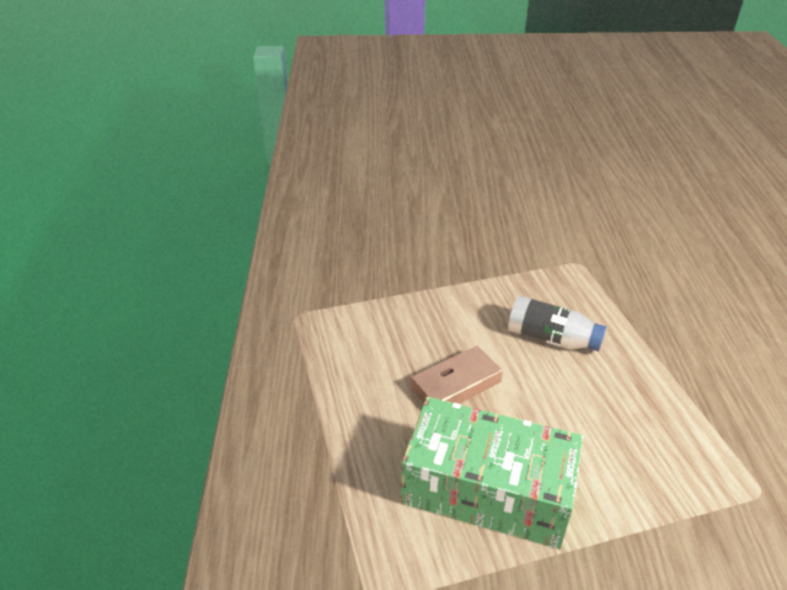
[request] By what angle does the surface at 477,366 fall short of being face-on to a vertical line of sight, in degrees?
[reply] 0
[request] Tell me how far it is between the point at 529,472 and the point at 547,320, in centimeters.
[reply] 22.7
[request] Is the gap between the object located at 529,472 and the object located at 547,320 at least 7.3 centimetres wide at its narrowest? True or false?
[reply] true
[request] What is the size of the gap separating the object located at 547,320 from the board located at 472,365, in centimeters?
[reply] 4.9
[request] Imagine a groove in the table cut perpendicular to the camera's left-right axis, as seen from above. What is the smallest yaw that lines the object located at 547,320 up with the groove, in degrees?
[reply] 65
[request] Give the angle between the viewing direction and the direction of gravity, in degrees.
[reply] 50
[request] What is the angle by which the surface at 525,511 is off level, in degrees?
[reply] 90
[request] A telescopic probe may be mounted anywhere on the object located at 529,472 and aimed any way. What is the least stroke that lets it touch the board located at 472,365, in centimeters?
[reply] 3.0
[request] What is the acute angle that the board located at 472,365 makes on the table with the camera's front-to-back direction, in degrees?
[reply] 57
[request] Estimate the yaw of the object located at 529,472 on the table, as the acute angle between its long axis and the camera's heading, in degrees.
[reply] 72
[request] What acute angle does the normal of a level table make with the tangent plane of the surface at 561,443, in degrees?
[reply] 90
